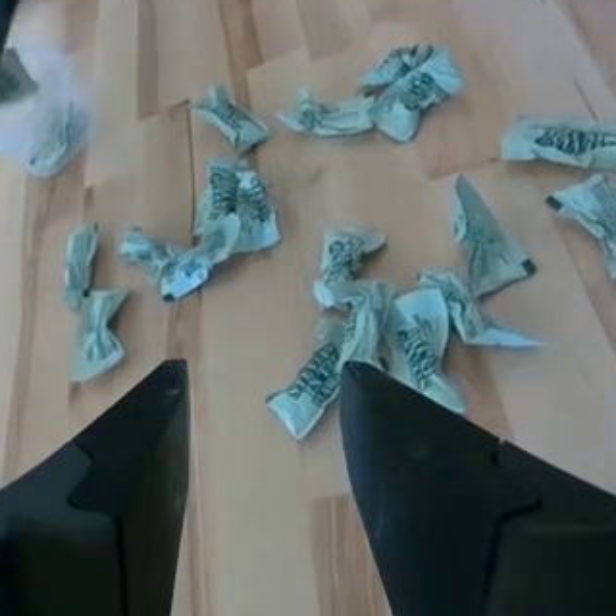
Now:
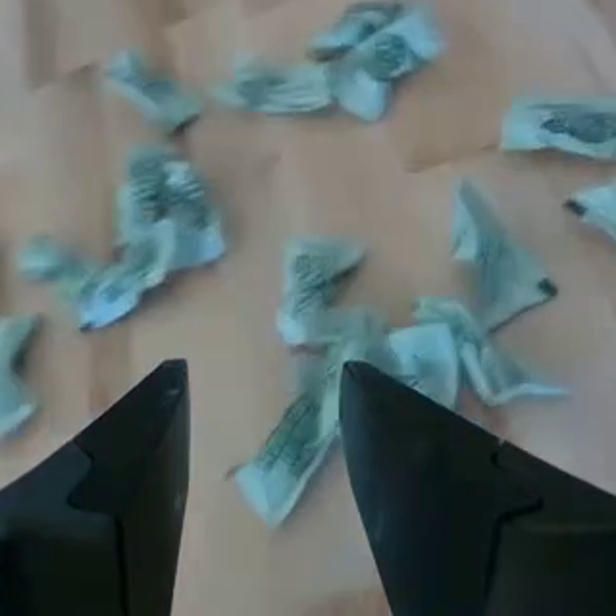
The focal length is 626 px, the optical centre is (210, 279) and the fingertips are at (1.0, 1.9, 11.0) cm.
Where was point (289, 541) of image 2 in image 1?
[308, 452]
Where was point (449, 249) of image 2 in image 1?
[452, 236]
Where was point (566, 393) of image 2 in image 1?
[538, 345]
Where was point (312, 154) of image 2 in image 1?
[354, 166]
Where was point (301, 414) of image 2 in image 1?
[324, 358]
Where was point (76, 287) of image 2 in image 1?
[160, 266]
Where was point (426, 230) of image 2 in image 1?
[438, 223]
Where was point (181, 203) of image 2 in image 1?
[247, 202]
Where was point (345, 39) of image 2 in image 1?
[387, 77]
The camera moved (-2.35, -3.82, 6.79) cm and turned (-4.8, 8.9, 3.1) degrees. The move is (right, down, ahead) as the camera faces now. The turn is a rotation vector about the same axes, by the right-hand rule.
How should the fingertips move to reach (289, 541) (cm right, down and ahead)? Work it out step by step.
In image 1: (308, 452)
Lens distortion: small
With the camera's turn undone = (308, 452) rotated by (4.8, -8.9, -3.1) degrees = (217, 392)
Shift in y = 392 - 541 = -149 px
Pixels from centre = 392 - 279 = 113 px
Depth = (focal length * move down - pixels from centre * move ahead) / shift = (626 * (-3.82) - 113 * 6.79) / (-149) = (-2391.32 - 767.27) / (-149) = -3158.59 / (-149) = 21.2 cm
Right of the camera = (x - centre x) * depth / focal length = (289 - 210) * 21.2 / 626 = 2.7 cm
Down from the camera = (y - centre y) * depth / focal length = (541 - 279) * 21.2 / 626 = 8.9 cm
Offset = (right, down, depth) - fingertips = (2.7, 8.9, 21.2) - (1.0, 1.9, 11.0) = (1.7, 7.0, 10.2) cm
Between the fingers? no
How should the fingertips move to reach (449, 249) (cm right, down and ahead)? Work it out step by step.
In image 1: (452, 236)
Lens distortion: small
With the camera's turn undone = (452, 236) rotated by (4.8, -8.9, -3.1) degrees = (344, 176)
Shift in x = 344 - 449 = -105 px
Pixels from centre = 344 - 210 = 134 px
Depth = (focal length * move right - pixels from centre * move ahead) / shift = (626 * (-2.35) - 134 * 6.79) / (-105) = (-1471.1 - 909.86) / (-105) = -2380.96 / (-105) = 22.7 cm
Right of the camera = (x - centre x) * depth / focal length = (449 - 210) * 22.7 / 626 = 8.7 cm
Down from the camera = (y - centre y) * depth / focal length = (249 - 279) * 22.7 / 626 = -1.1 cm
Offset = (right, down, depth) - fingertips = (8.7, -1.1, 22.7) - (1.0, 1.9, 11.0) = (7.7, -3.0, 11.7) cm
Between the fingers? no
